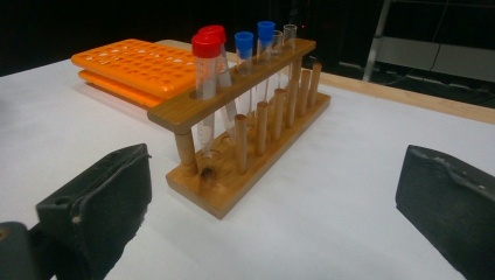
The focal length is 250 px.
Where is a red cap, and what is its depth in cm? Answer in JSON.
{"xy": [207, 43], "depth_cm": 18.9}
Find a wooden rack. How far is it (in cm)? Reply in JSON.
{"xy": [214, 180], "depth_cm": 23.0}
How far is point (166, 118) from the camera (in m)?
0.18
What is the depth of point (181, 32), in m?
1.63
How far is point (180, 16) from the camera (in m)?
1.58
